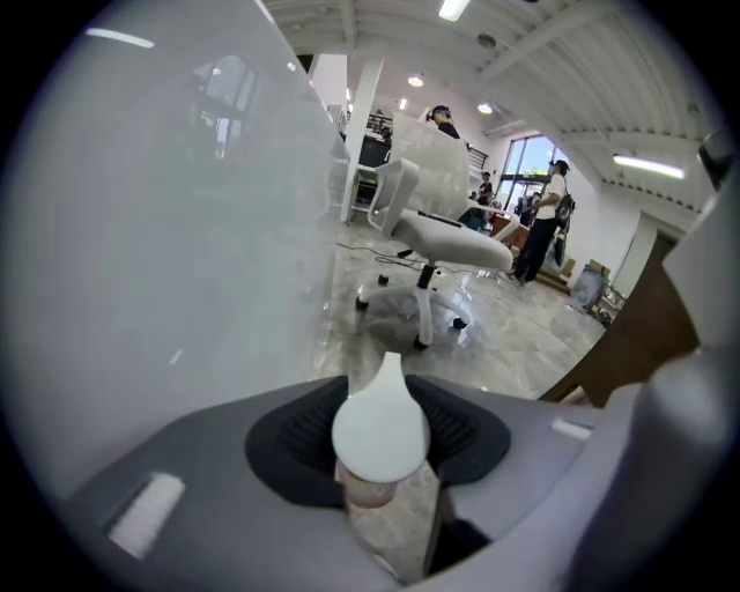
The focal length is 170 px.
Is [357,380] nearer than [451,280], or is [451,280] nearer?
[357,380]

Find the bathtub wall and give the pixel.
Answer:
(150, 232)

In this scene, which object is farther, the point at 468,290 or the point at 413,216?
the point at 468,290

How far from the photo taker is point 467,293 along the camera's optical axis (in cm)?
121.2

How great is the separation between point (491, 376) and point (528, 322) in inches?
33.73

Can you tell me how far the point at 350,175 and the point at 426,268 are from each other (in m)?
2.06

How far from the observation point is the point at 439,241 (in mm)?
409

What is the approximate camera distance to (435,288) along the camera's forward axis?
1.14m

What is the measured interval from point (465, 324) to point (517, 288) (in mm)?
1558

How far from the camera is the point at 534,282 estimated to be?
2341 mm

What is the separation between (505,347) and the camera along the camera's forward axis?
0.75 m

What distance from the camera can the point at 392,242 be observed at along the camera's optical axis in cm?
194.5

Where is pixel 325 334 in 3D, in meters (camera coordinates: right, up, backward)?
(-0.178, -0.150, -0.605)

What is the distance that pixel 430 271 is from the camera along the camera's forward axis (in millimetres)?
731

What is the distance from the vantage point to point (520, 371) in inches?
24.41

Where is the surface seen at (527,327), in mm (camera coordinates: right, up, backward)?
(1076, -243, -978)

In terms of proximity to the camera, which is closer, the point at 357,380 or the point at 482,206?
the point at 357,380

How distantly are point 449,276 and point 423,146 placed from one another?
3.363ft
